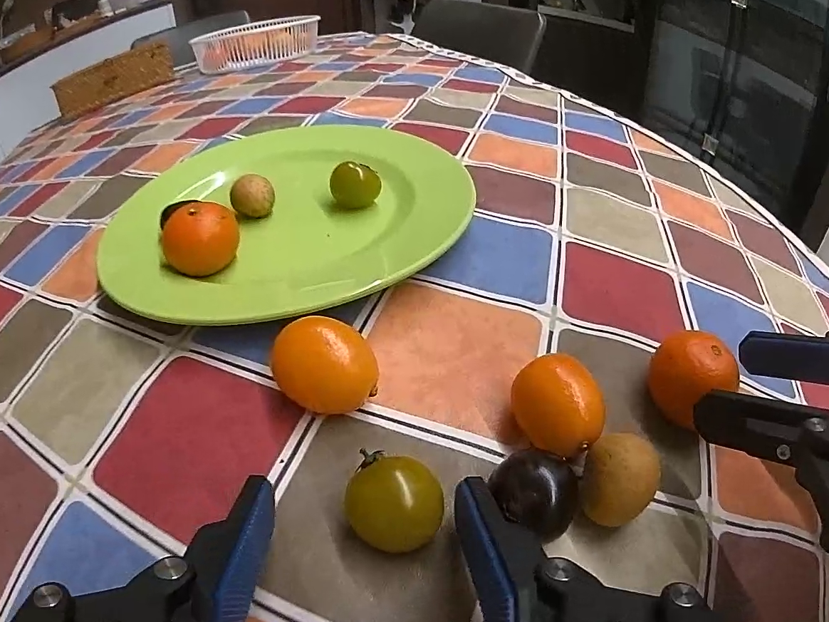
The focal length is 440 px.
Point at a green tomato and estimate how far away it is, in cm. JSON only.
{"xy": [394, 504], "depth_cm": 11.3}
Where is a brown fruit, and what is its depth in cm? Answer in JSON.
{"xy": [620, 479], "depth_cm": 10.9}
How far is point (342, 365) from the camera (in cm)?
14.1
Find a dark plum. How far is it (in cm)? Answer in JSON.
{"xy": [533, 493], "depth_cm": 11.2}
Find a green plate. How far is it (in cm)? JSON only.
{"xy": [412, 226], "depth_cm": 21.0}
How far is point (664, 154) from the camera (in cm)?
32.2
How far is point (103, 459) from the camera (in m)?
0.149
